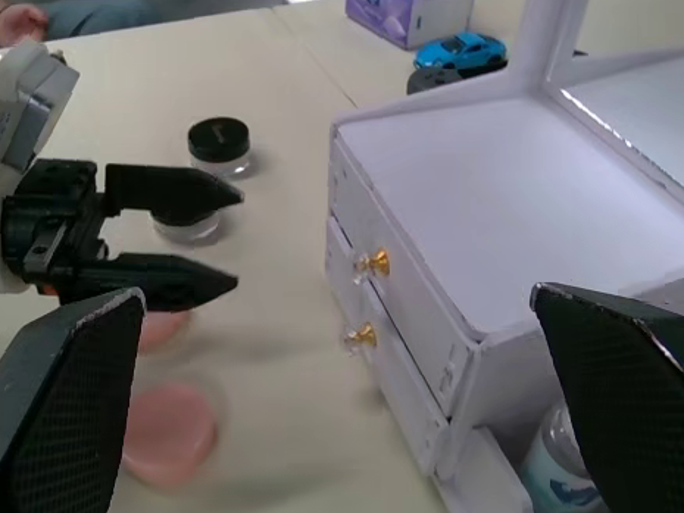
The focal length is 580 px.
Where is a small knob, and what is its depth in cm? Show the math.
Position in the image: (374, 263)
Opposite edges: (355, 270), (389, 261)
Span in the image = √((389 − 355)² + (270 − 261)²) = 35 px
Actual span ≈ 1.7 cm
Depth = focal length × actual span ÷ span in the image = 580 × 1.7 ÷ 35 = 28.2 cm
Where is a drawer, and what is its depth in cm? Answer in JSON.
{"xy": [440, 346], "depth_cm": 24.1}
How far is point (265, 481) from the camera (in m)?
0.298
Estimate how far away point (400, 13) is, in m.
0.644
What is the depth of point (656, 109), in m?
0.315
